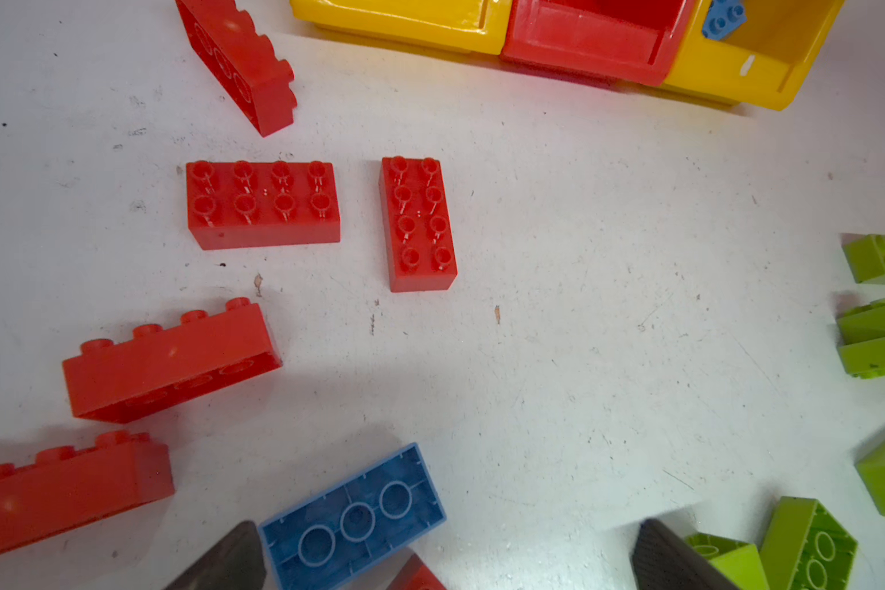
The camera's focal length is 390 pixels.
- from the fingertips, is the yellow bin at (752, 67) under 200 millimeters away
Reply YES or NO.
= NO
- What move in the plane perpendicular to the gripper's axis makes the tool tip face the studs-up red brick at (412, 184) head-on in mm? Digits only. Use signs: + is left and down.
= (16, -59)
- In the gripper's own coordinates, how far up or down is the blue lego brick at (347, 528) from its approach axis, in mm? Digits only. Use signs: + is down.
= 49
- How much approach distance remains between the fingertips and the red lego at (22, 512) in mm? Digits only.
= 21
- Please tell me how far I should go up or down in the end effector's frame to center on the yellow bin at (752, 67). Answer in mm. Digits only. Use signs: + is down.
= -119
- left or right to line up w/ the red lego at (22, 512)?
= left
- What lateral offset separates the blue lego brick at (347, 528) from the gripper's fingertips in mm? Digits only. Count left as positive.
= 39
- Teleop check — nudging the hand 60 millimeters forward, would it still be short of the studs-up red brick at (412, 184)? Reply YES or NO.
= YES
